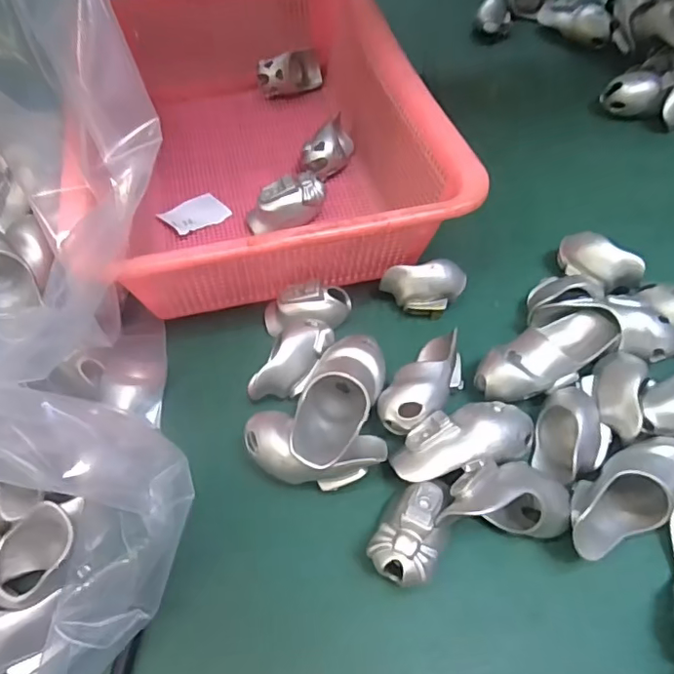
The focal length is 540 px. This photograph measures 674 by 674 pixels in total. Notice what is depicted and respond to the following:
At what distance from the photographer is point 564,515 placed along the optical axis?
0.919 ft

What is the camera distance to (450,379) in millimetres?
332

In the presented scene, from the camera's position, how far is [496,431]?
300mm

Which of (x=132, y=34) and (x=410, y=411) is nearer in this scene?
(x=410, y=411)

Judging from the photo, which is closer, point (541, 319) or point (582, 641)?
point (582, 641)

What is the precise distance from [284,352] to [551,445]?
168mm

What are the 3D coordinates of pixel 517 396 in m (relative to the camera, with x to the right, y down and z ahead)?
(0.108, 0.036, 0.330)

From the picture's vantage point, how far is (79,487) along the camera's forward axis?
269 millimetres

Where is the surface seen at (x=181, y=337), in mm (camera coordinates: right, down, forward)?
(-108, 0, 371)

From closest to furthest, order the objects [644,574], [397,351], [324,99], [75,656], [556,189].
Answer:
[75,656]
[644,574]
[397,351]
[556,189]
[324,99]

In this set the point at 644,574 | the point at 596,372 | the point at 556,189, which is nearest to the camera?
the point at 644,574

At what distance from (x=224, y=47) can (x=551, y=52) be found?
33.5 centimetres

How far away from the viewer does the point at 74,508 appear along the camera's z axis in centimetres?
26.3

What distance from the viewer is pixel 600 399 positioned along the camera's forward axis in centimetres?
32.4

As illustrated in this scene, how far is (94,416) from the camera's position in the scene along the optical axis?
281 mm

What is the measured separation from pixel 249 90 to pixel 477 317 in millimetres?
350

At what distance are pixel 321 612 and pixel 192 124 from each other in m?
0.45

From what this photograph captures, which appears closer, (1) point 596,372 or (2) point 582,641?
(2) point 582,641

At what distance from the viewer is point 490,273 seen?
0.42 m

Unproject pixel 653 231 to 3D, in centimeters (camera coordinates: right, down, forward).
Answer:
(24.3, -8.1, 43.4)

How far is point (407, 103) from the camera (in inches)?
15.65

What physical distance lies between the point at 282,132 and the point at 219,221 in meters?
0.13

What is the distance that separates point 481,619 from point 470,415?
10.5 centimetres
